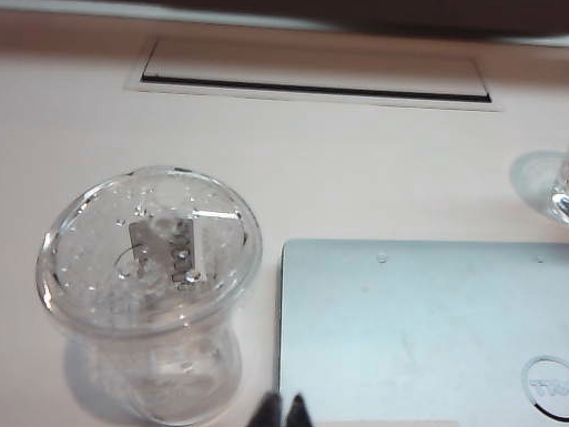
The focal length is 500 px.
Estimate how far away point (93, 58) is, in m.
0.55
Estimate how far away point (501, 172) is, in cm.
47.0
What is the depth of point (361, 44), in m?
0.62
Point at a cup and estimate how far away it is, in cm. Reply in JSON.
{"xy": [149, 260], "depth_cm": 21.4}
